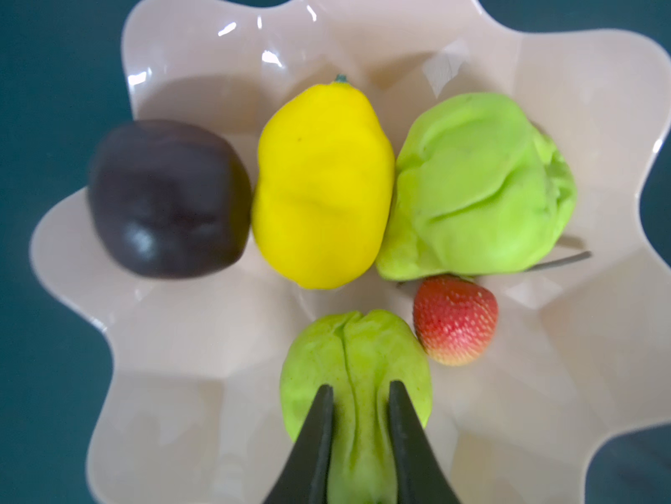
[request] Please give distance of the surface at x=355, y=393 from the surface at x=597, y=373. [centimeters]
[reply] The distance is about 10.5 cm.
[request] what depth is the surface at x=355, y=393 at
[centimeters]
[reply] About 8.5 cm.
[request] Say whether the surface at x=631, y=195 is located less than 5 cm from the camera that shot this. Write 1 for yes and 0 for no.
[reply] 0
